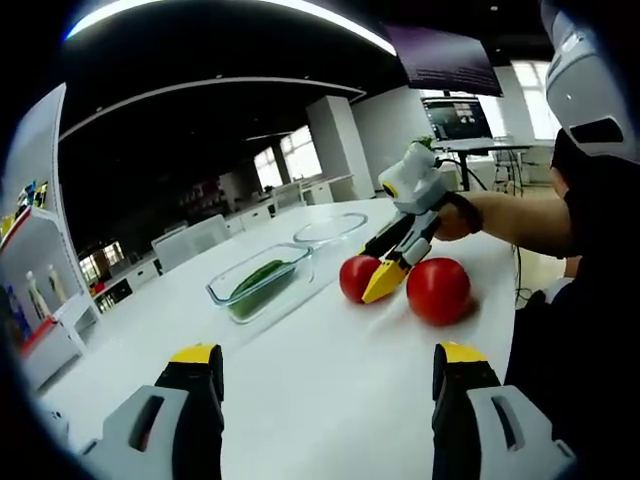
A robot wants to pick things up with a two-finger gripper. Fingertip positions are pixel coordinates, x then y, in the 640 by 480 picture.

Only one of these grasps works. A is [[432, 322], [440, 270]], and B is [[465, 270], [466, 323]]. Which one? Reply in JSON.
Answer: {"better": "A", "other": "slips"}

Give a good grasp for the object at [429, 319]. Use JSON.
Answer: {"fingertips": [[400, 293], [475, 285]]}

